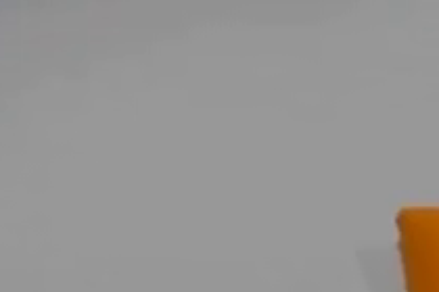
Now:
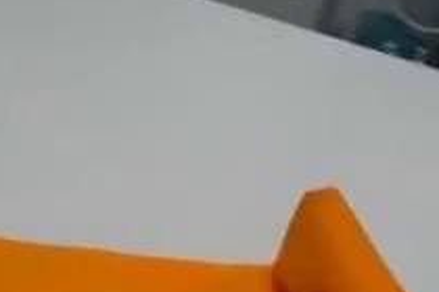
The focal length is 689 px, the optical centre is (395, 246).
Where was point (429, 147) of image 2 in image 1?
out of view
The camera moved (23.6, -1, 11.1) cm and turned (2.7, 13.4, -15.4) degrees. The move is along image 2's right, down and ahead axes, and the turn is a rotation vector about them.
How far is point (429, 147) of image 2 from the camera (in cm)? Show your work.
Same point in image 1: out of view, so can't triangulate
Depth by eye ≈ 49.3 cm
